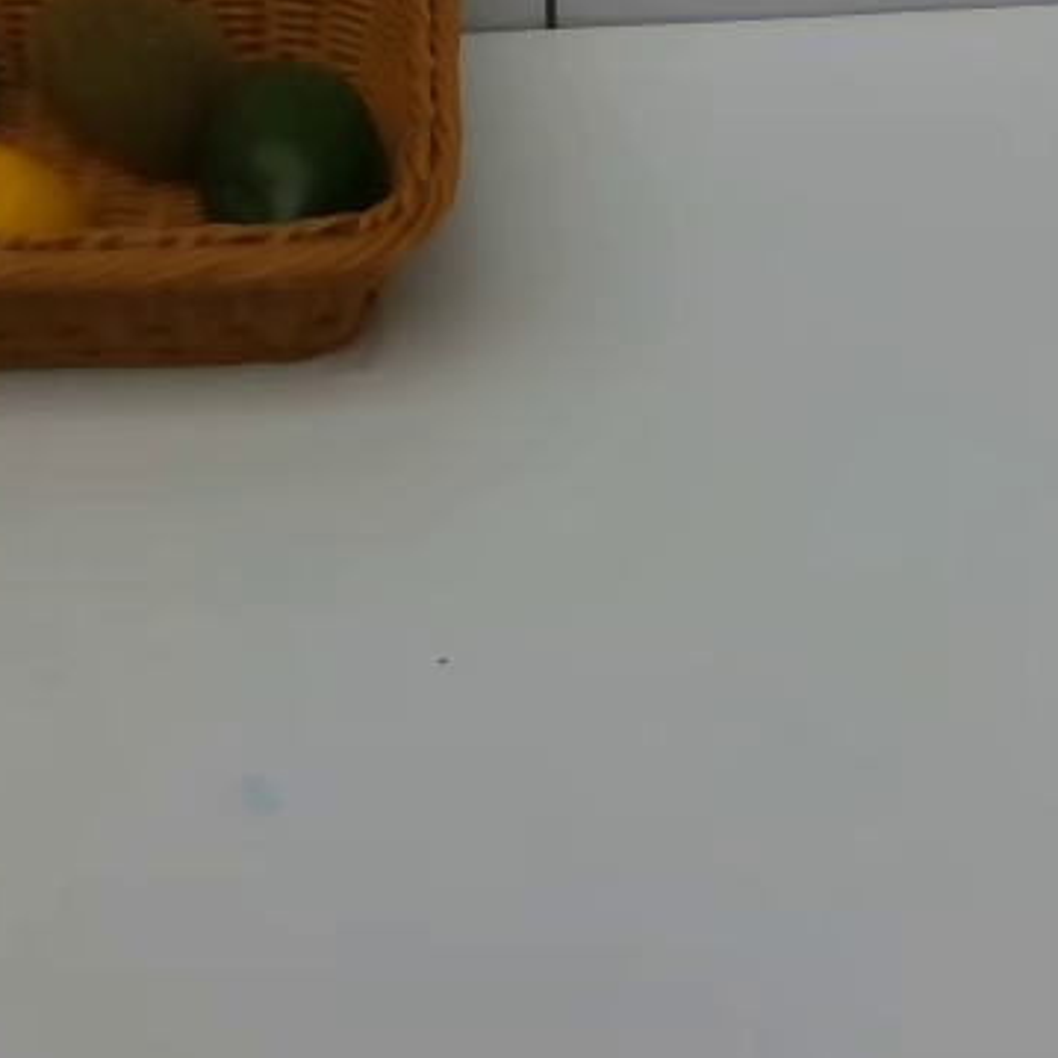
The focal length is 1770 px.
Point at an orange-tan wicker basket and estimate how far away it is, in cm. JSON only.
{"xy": [422, 107], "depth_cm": 49.6}
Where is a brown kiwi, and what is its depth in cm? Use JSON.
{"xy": [128, 60], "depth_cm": 54.8}
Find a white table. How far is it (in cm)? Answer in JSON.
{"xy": [820, 520], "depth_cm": 46.7}
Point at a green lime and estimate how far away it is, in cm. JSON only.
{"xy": [293, 139], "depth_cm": 49.8}
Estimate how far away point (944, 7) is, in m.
0.64
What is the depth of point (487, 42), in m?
0.64
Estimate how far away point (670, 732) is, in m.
0.42
